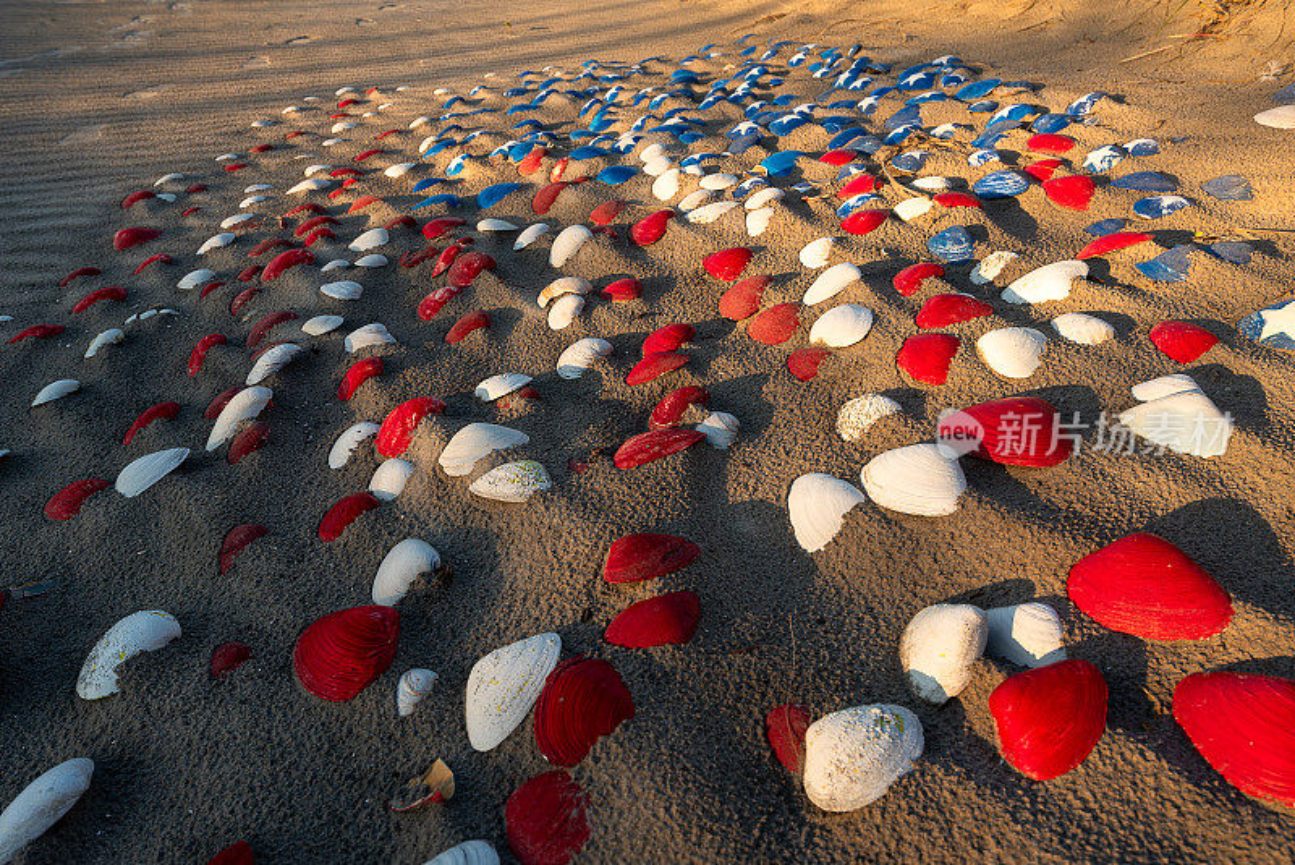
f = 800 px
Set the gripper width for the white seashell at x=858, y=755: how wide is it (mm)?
roughly 53 millimeters
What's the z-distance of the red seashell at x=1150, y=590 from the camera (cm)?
roughly 33.5 centimeters
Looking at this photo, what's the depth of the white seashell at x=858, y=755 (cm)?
roughly 31.3 centimeters
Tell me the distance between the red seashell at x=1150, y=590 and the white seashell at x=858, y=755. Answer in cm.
roughly 14.3 centimeters
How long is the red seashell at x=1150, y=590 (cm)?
roughly 7.0 centimeters
